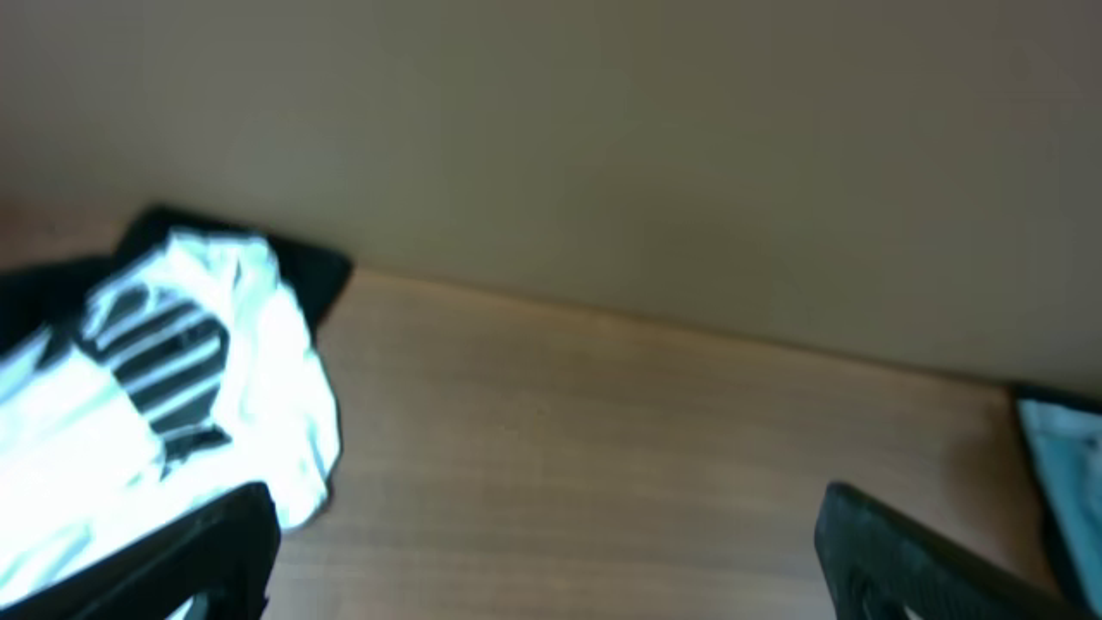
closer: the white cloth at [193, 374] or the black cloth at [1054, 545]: The white cloth.
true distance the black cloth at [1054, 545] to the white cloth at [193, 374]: 780 millimeters.
